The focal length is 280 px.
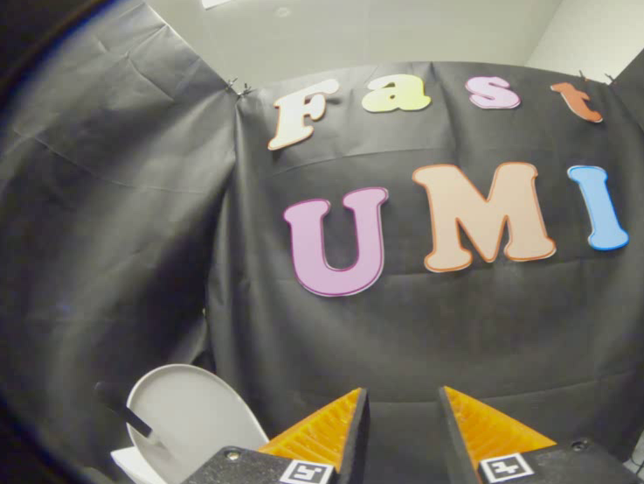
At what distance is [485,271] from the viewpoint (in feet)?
1.861

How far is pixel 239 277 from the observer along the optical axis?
80.0 centimetres

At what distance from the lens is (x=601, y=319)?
398 mm

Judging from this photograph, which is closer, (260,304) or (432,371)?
(432,371)

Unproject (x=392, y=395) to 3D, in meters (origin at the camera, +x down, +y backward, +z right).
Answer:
(0.388, -0.524, 0.134)

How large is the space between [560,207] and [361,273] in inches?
22.92

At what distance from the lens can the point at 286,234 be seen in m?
0.817

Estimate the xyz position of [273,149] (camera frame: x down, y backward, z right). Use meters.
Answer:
(-0.396, -1.009, -0.202)

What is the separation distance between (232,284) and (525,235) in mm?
805

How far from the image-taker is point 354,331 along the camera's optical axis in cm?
62.2

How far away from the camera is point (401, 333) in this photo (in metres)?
0.581

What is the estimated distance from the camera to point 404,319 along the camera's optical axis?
0.593 meters

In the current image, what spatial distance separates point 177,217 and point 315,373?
0.626m

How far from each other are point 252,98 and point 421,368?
5.048 ft

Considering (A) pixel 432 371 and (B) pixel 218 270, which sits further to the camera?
(B) pixel 218 270

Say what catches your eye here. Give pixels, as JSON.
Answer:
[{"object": "lid", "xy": [188, 417]}]

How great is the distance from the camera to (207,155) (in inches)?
38.89

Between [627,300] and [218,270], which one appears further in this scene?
[218,270]
